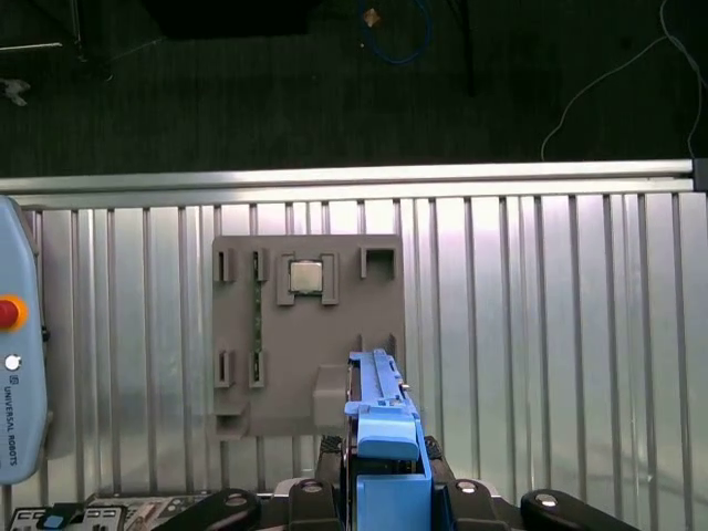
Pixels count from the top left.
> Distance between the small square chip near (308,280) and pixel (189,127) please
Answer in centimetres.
102.3 cm
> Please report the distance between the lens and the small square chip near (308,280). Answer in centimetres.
46.2 cm
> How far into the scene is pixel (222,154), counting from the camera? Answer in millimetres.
1281 mm
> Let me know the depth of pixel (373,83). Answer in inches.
50.8 in
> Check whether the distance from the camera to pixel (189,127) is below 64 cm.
nope
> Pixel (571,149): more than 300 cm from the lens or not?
nope
